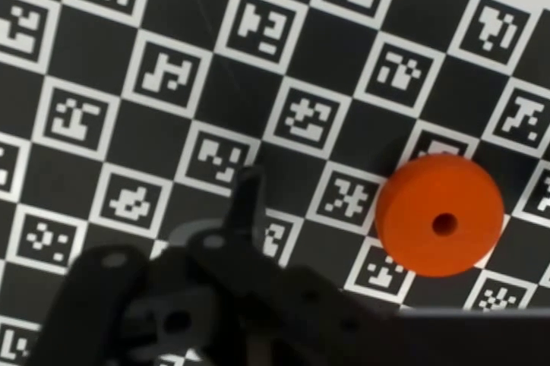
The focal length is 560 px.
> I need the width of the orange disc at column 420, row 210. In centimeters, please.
3.7 centimeters
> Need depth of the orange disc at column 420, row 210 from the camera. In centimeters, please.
15.6 centimeters
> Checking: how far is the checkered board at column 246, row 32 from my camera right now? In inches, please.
5.8 inches
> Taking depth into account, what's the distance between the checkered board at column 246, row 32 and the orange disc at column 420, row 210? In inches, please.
2.7 inches
